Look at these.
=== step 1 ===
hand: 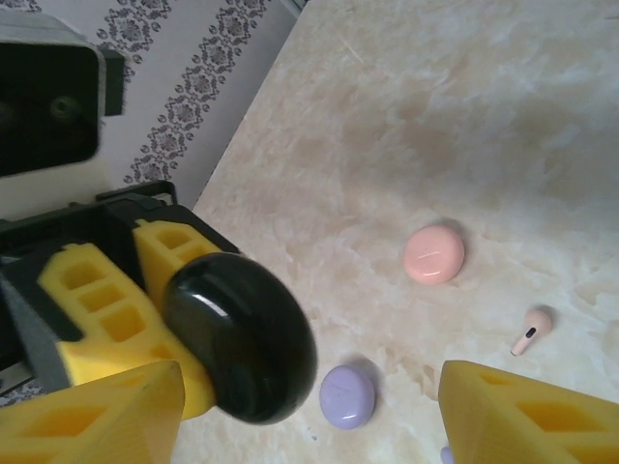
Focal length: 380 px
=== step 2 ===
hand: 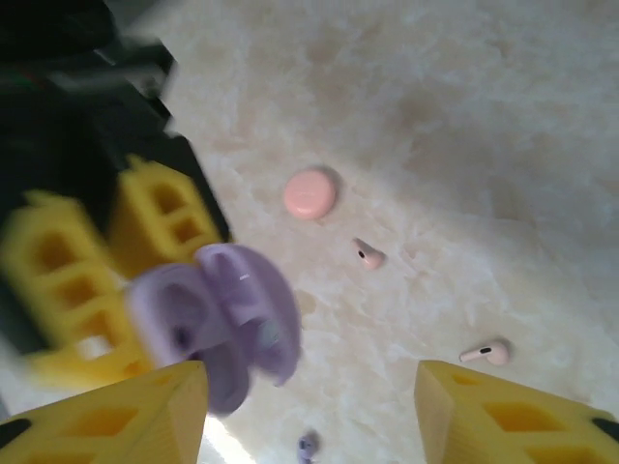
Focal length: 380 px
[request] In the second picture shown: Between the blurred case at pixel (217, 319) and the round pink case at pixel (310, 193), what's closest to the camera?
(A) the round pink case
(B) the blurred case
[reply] B
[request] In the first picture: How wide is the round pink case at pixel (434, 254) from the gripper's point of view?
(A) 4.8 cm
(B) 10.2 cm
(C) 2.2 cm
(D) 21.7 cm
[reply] A
